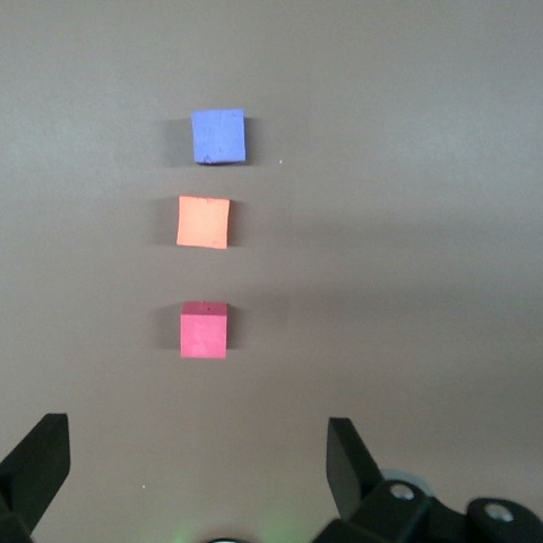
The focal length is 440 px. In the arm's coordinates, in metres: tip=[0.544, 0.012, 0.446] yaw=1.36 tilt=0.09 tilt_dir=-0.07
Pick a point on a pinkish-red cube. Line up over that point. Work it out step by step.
Pinkish-red cube: at (204, 332)
Spot straight below the gripper: (215, 264)
Gap right in the image ≈ -0.015 m
Gap up in the image ≈ -0.081 m
Image right, in the arm's axes = (cos(yaw), sin(yaw)) = (cos(1.36), sin(1.36)) = (0.209, 0.978)
Image up, in the arm's axes = (-sin(yaw), cos(yaw)) = (-0.978, 0.209)
Move = gap right × image right + gap up × image up = -0.015 × (0.209, 0.978) + (-0.081) × (-0.978, 0.209) = (0.076, -0.032) m
Goal = tip + move = (0.544, 0.012) + (0.076, -0.032) = (0.620, -0.020) m
Length of the move = √(0.076² + (-0.032)²) = 0.082 m
Lined up already (within 0.02 m)? 0.082 ≥ 0.02, so no
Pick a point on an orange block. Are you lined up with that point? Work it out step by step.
Orange block: at (204, 221)
Spot straight below the gripper: (215, 264)
Gap right in the image ≈ -0.010 m
Gap up in the image ≈ 0.063 m
Image right, in the arm's axes = (cos(yaw), sin(yaw)) = (cos(1.36), sin(1.36)) = (0.209, 0.978)
Image up, in the arm's axes = (-sin(yaw), cos(yaw)) = (-0.978, 0.209)
Move = gap right × image right + gap up × image up = -0.010 × (0.209, 0.978) + 0.063 × (-0.978, 0.209) = (-0.064, 0.003) m
Goal = tip + move = (0.544, 0.012) + (-0.064, 0.003) = (0.480, 0.015) m
Length of the move = √((-0.064)² + 0.003²) = 0.064 m
Lined up (within 0.02 m)? 0.064 ≥ 0.02, so no
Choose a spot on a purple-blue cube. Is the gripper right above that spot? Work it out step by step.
Purple-blue cube: at (218, 136)
Spot straight below the gripper: (215, 264)
Gap right in the image ≈ 0.010 m
Gap up in the image ≈ 0.164 m
Image right, in the arm's axes = (cos(yaw), sin(yaw)) = (cos(1.36), sin(1.36)) = (0.209, 0.978)
Image up, in the arm's axes = (-sin(yaw), cos(yaw)) = (-0.978, 0.209)
Move = gap right × image right + gap up × image up = 0.010 × (0.209, 0.978) + 0.164 × (-0.978, 0.209) = (-0.158, 0.044) m
Goal = tip + move = (0.544, 0.012) + (-0.158, 0.044) = (0.386, 0.056) m
Length of the move = √((-0.158)² + 0.044²) = 0.164 m
Lined up (within 0.02 m)? 0.164 ≥ 0.02, so no
